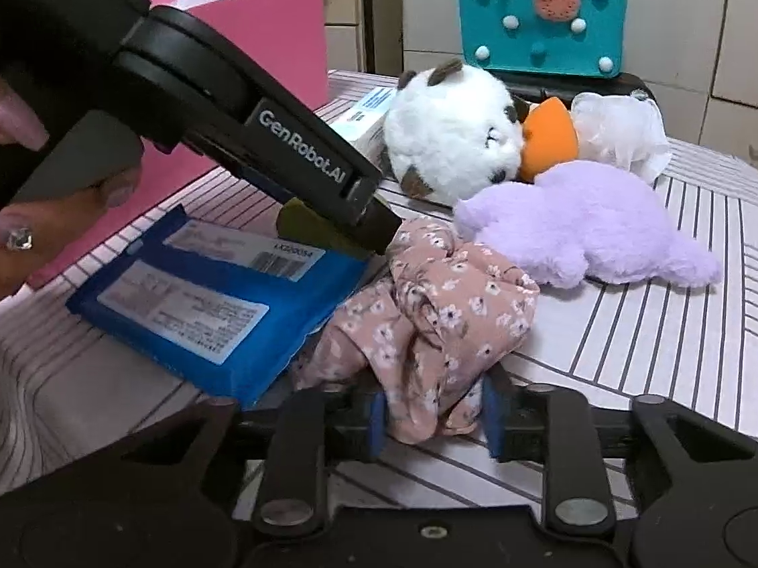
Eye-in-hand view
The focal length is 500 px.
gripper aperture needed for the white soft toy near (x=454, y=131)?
7.4cm
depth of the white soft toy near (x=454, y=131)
23.4cm
